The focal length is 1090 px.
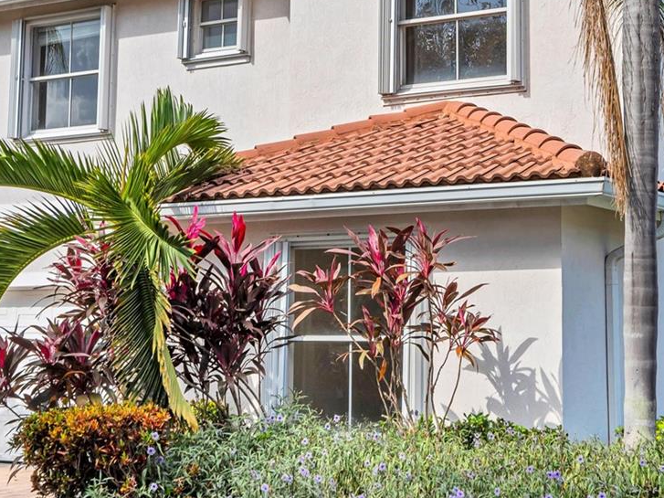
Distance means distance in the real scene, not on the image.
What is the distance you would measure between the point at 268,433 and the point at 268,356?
331 cm

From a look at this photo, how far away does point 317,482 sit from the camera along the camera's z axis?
22.8 feet

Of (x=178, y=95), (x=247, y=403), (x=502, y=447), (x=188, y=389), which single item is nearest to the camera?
(x=502, y=447)

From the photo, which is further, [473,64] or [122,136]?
[122,136]

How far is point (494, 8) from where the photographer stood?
456 inches

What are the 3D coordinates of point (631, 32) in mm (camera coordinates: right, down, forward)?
(2191, -1580, 7759)

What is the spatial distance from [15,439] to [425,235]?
369 centimetres

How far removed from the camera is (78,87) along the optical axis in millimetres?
14912

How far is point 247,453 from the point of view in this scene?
25.3 feet

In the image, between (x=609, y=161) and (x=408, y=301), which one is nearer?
(x=609, y=161)

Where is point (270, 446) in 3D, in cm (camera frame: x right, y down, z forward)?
(-42, 136, 774)

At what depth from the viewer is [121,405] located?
321 inches

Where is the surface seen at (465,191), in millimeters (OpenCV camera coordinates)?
(1171, -505, 9494)

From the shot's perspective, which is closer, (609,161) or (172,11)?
(609,161)

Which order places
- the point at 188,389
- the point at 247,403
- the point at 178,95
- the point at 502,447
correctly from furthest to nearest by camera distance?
the point at 178,95, the point at 247,403, the point at 188,389, the point at 502,447

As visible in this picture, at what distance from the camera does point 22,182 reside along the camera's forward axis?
984 cm

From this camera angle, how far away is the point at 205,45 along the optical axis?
14150 millimetres

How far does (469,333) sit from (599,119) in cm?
270

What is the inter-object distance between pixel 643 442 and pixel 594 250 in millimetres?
3114

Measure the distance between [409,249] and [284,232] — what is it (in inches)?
58.7

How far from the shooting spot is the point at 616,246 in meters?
10.5

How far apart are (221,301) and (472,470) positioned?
3.01 m

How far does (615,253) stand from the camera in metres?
10.5
